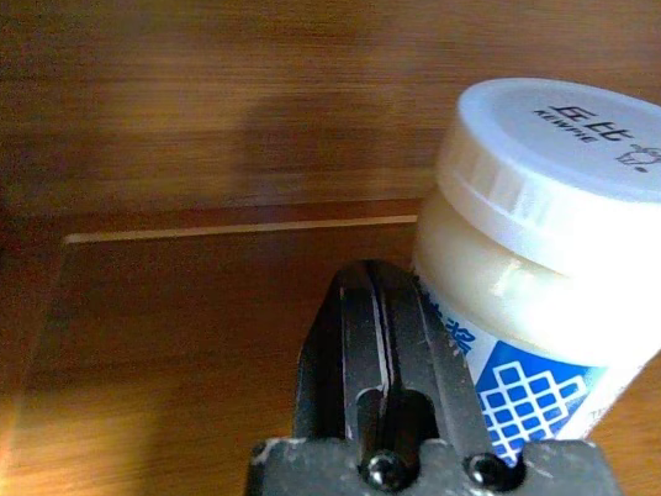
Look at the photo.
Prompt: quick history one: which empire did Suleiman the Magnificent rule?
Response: Suleiman the Magnificent ruled the Ottoman Empire.

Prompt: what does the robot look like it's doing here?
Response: reaching for or handling a jar

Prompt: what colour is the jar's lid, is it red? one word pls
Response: White

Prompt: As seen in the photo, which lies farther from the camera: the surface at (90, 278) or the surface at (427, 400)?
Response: surface at (90, 278)

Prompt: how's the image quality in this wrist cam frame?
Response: grainy, overexposed on the right

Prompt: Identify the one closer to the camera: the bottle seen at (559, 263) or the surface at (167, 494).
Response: bottle seen at (559, 263)

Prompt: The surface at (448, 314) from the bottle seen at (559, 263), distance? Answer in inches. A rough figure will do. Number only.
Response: 1

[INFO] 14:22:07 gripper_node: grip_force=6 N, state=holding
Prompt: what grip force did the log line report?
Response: 6 N

